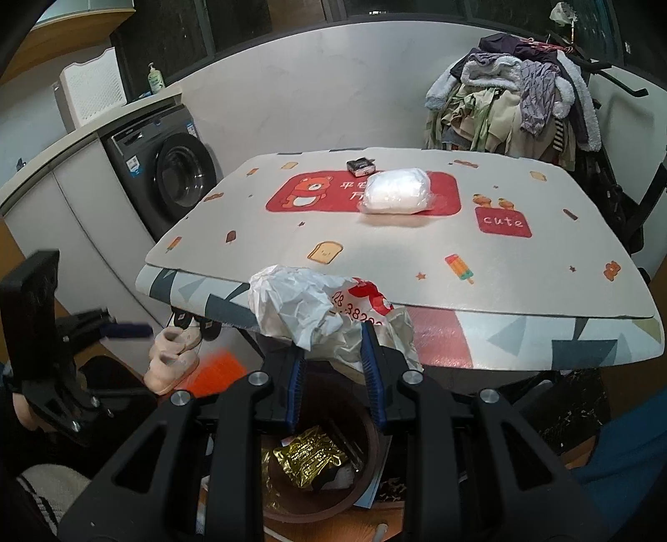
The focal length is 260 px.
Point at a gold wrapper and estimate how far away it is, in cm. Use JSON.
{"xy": [309, 455], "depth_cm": 42.6}
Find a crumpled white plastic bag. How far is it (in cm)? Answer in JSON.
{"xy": [300, 304], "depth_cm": 10.3}
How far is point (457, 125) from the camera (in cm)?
78.9
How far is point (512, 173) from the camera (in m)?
0.448
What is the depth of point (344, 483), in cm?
38.4
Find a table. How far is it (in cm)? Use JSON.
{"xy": [259, 250], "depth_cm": 40.3}
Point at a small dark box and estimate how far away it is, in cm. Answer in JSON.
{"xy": [362, 166], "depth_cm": 52.6}
